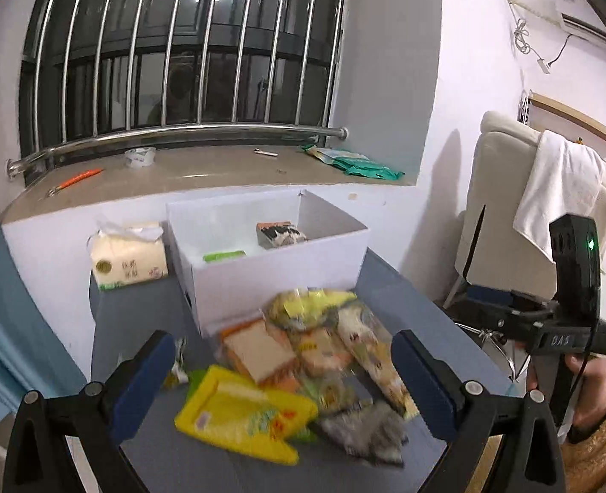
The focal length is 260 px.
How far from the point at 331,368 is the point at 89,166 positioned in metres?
0.907

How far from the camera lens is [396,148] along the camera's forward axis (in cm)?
84.7

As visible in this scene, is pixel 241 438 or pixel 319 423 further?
pixel 319 423

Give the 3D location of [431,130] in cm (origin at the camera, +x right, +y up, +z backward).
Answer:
(42.2, 37.8, -72.2)

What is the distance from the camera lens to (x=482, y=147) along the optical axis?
2.029 ft

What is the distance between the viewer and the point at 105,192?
1.441 ft

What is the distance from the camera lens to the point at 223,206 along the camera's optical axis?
0.469m

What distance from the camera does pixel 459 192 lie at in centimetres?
97.8

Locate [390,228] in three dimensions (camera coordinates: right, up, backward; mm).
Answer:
(294, 63, -849)

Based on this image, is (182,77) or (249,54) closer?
(182,77)

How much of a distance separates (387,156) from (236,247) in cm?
67.1

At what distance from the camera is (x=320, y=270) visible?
1.291ft

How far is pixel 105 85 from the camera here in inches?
22.57

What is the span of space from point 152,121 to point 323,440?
0.997 meters

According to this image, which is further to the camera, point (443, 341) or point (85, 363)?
point (85, 363)

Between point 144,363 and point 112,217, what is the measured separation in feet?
1.575

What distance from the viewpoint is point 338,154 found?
0.888m

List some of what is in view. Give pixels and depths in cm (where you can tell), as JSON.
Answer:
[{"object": "orange-topped packet", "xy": [279, 234], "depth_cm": 51.4}, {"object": "yellow packet", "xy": [243, 421], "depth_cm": 19.9}, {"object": "grey desk", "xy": [401, 302], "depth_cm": 45.9}, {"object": "green packet", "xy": [224, 256]}, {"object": "tissue pack", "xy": [130, 259], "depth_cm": 35.7}]
